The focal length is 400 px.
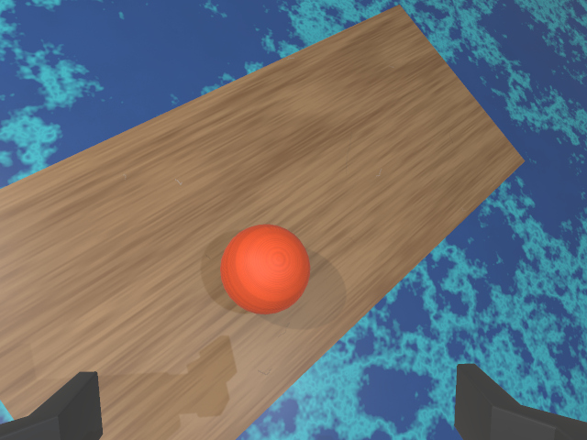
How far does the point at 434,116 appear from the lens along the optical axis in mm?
386

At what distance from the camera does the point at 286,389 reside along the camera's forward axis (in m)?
0.263

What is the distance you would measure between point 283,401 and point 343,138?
0.691 feet

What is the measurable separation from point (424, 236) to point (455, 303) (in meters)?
0.060

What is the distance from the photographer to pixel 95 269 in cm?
24.8

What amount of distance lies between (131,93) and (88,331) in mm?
168

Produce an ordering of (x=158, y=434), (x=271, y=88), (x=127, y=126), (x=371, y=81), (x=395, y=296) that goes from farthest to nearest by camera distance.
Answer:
(x=371, y=81)
(x=271, y=88)
(x=395, y=296)
(x=127, y=126)
(x=158, y=434)

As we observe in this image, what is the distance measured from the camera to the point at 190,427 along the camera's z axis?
0.239 m

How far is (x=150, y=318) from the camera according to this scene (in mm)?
250

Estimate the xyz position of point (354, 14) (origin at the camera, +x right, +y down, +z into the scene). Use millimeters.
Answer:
(60, -203, 394)

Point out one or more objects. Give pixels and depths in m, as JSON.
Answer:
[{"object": "ball", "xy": [265, 269], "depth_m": 0.226}]

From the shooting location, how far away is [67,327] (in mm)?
234

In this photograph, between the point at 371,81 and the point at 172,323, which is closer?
the point at 172,323

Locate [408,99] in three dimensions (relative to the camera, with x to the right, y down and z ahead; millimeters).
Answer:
(110, -115, 382)

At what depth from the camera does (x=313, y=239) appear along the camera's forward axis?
0.995 ft

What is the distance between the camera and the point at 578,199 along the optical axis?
1.372ft

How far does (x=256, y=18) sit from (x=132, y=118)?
14.8 cm

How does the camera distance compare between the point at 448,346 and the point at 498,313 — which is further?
the point at 498,313
